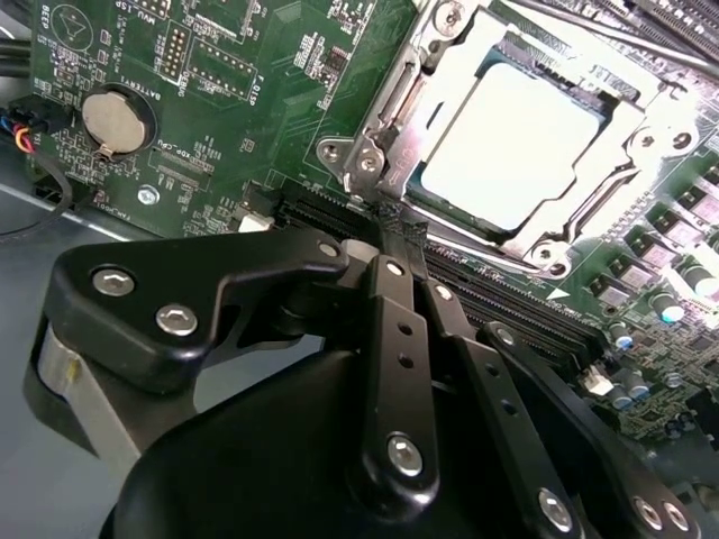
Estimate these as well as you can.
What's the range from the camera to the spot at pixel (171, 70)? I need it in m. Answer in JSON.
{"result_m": 0.136}
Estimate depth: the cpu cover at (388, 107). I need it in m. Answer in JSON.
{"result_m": 0.131}
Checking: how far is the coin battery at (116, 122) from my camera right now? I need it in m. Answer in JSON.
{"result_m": 0.141}
